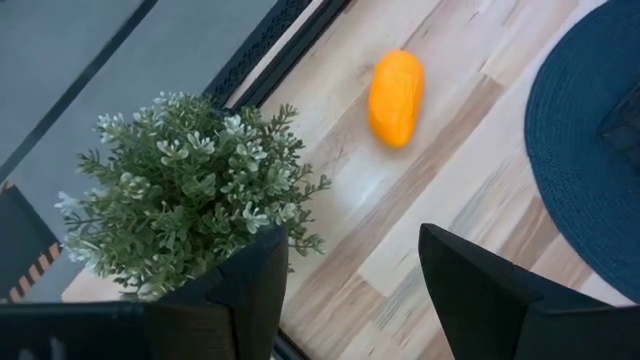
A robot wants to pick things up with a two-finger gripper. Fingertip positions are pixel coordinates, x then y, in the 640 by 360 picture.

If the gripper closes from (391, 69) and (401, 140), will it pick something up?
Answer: No

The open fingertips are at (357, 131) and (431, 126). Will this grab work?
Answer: Yes

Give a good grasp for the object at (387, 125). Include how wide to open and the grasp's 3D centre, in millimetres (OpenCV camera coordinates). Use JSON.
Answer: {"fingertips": [[361, 99], [429, 109]], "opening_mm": 77, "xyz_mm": [82, -90, 370]}

